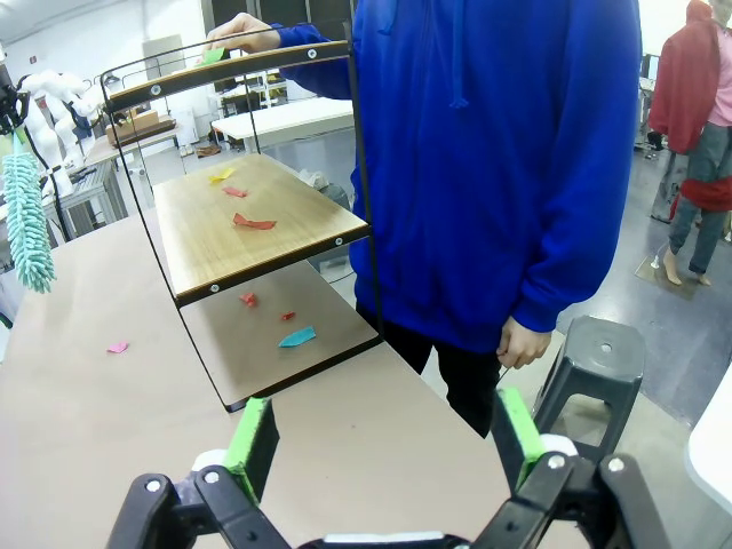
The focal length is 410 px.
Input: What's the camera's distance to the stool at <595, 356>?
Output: 102.2 centimetres
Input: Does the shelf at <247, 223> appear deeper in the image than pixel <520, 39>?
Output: Yes
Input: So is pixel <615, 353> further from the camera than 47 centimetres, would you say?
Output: Yes
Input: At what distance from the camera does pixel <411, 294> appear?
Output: 60.6 centimetres
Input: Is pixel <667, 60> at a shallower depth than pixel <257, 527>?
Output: No
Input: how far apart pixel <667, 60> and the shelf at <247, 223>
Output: 205.0 centimetres
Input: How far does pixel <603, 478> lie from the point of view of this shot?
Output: 9.0 centimetres
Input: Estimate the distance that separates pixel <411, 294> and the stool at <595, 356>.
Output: 73.3 centimetres
